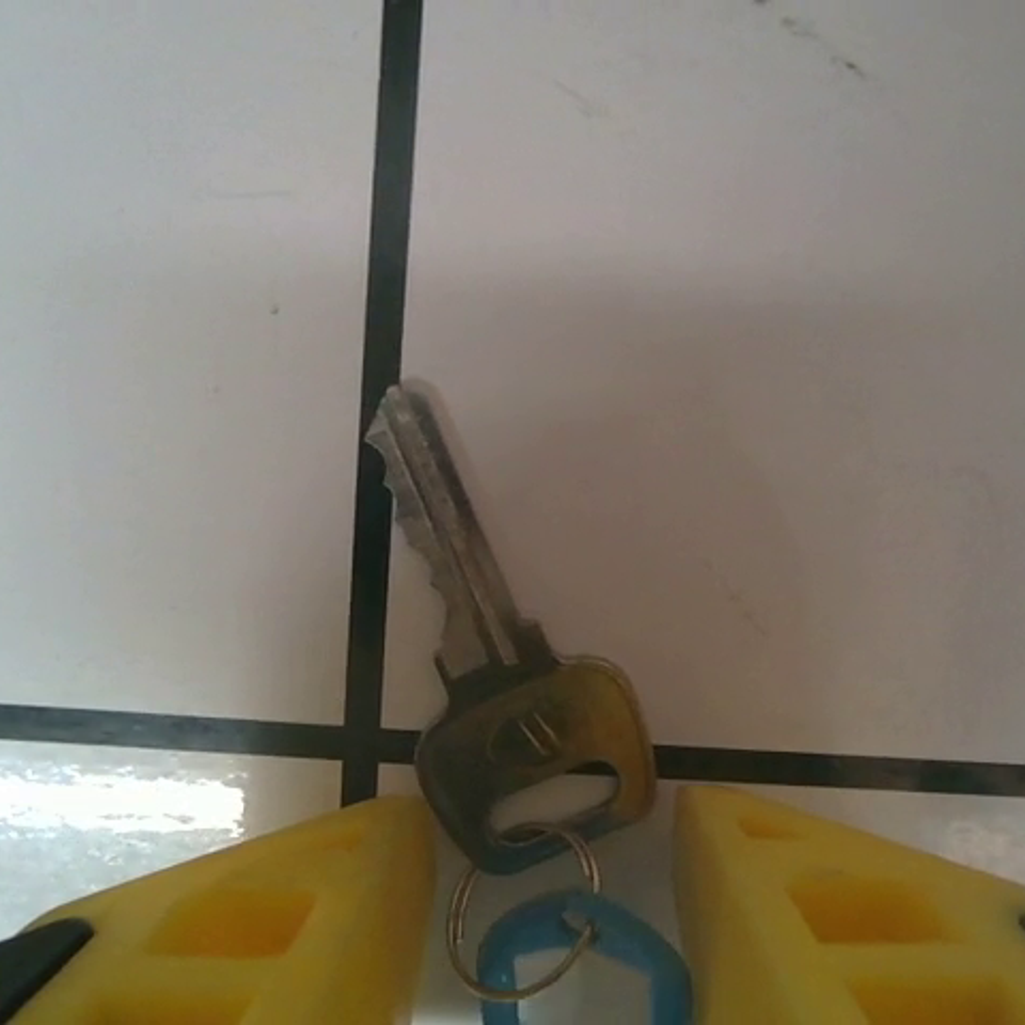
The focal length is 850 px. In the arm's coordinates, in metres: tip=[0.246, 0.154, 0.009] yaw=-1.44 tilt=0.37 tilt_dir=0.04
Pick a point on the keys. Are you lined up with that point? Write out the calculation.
Keys: pixel (528, 737)
Going straight down, the gripper lands at: (549, 831)
Error right in the image ≈ -0.002 m
Error up in the image ≈ 0.010 m
Image right, in the arm's axes = (cos(yaw), sin(yaw)) = (cos(-1.44), sin(-1.44)) = (0.130, -0.991)
Image up, in the arm's axes = (-sin(yaw), cos(yaw)) = (0.991, 0.130)
Move = error right · image right + error up · image up = -0.002 · (0.130, -0.991) + 0.010 · (0.991, 0.130) = (0.010, 0.003) m
Goal = tip + move = (0.246, 0.154) + (0.010, 0.003) = (0.256, 0.157) m
Distance to move = √(0.010² + 0.003²) = 0.010 m
Lined up (within 0.02 m)? 0.010 < 0.02, so yes
